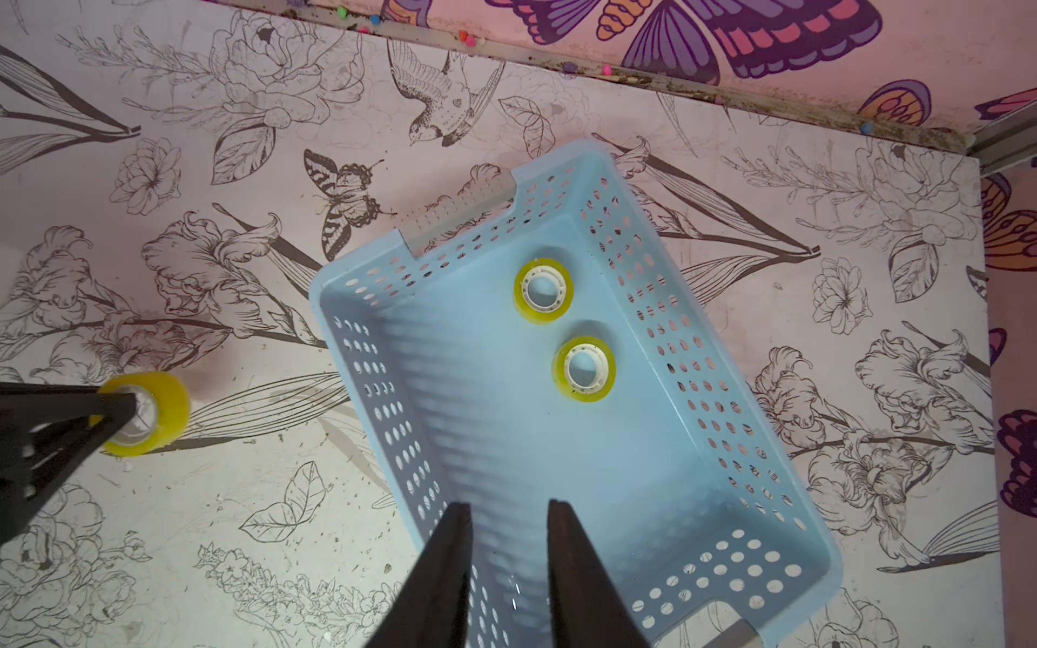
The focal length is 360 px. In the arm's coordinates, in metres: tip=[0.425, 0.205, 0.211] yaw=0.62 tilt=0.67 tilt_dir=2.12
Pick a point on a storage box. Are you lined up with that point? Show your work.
Storage box: pixel (504, 449)
Going straight down, the gripper lands at: (498, 442)
Error right in the image ~ 0.004 m
Error up in the image ~ -0.004 m
Image right, in the arm's axes = (cos(yaw), sin(yaw)) = (cos(0.62), sin(0.62)) = (0.814, 0.581)
Image up, in the arm's axes = (-sin(yaw), cos(yaw)) = (-0.581, 0.814)
Move = error right * image right + error up * image up = 0.004 * (0.814, 0.581) + (-0.004) * (-0.581, 0.814) = (0.006, -0.001) m
New position = tip + move = (0.425, 0.205) + (0.006, -0.001) = (0.431, 0.204) m
Length of the move = sqrt(0.006**2 + (-0.001)**2) = 0.006 m
Lined up (within 0.02 m)? 0.006 < 0.02, so yes
